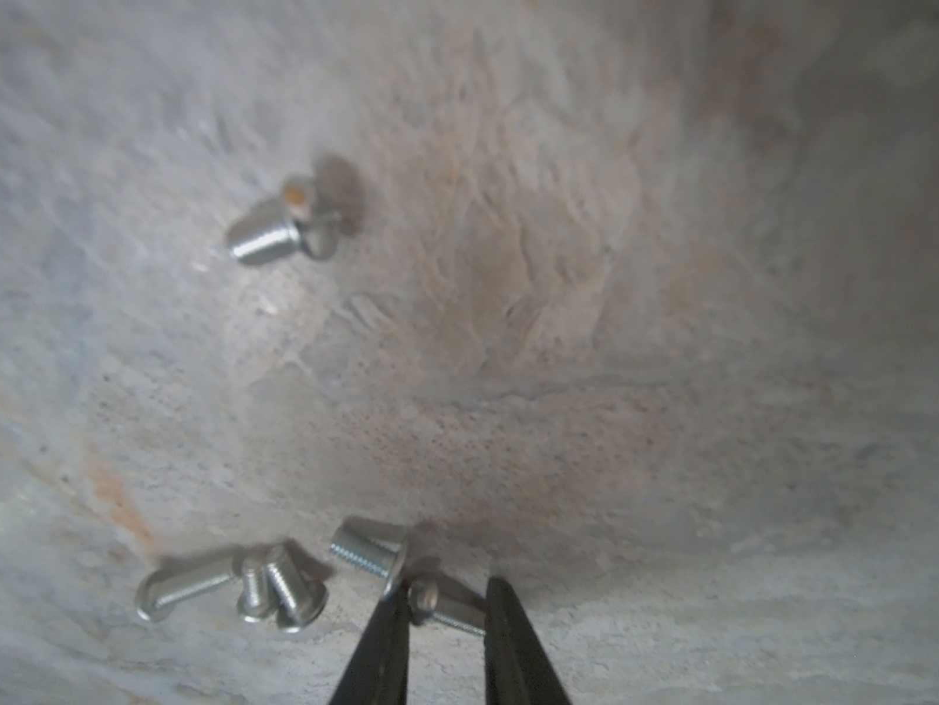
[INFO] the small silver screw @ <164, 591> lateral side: left
